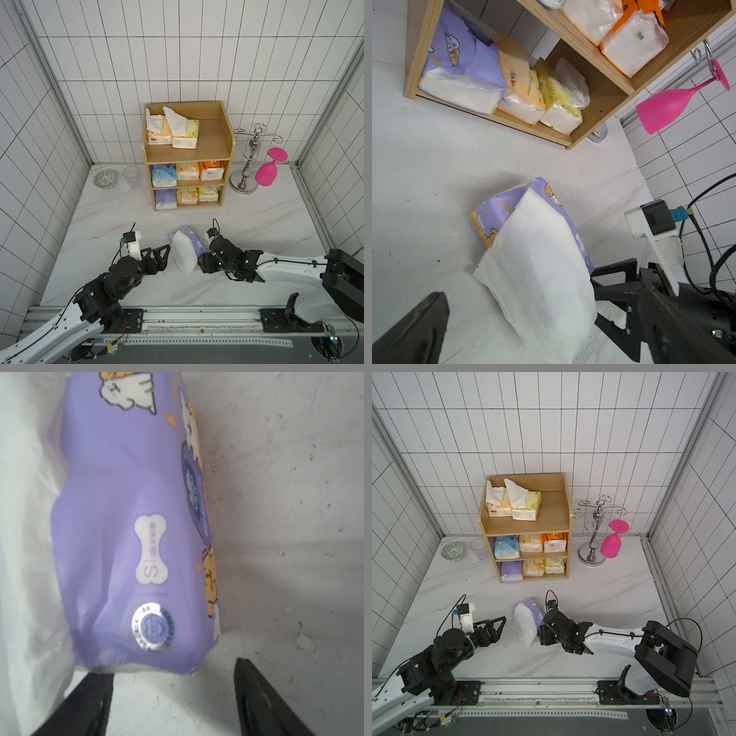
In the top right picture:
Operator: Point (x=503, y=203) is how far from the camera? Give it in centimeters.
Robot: 20.5 centimeters or so.
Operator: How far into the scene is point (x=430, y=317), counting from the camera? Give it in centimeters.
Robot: 7.9 centimeters, roughly.
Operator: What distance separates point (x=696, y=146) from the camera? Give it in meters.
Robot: 0.759 meters, roughly.
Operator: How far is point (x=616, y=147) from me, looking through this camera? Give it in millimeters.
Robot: Its depth is about 710 millimeters.
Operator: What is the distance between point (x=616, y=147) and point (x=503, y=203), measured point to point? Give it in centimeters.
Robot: They're about 58.3 centimeters apart.
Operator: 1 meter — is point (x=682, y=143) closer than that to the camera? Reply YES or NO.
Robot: YES
